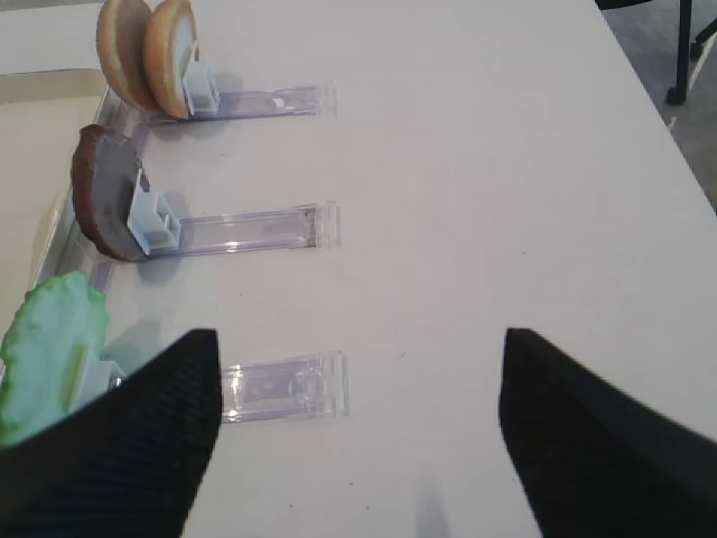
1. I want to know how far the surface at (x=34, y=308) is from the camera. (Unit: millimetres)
272 mm
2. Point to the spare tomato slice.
Not in this picture
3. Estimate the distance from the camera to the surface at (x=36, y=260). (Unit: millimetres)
402 mm
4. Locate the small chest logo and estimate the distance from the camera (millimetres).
No small chest logo visible
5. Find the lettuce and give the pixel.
(x=50, y=349)
